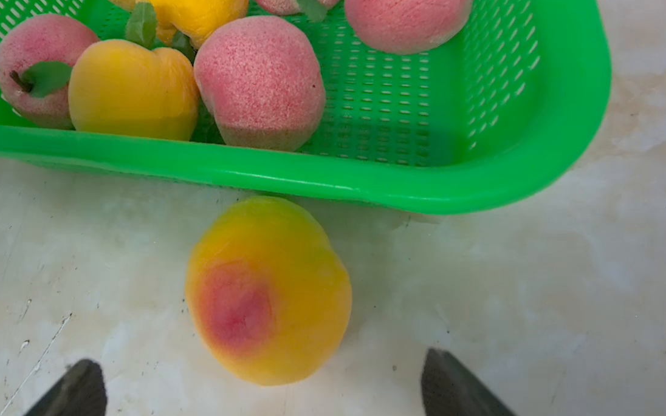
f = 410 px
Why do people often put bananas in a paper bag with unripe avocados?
Bananas give off ethylene gas, which the bag traps so the avocados ripen faster.

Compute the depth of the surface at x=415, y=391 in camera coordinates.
about 21.7 centimeters

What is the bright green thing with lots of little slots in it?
It's a plastic basket.

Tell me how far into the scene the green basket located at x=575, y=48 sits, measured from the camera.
about 17.0 centimeters

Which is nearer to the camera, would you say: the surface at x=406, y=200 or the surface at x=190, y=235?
the surface at x=406, y=200

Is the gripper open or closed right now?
It's open.

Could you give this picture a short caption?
A robot gripper hovers near artificial-looking fruit on a pale, marbled surface.

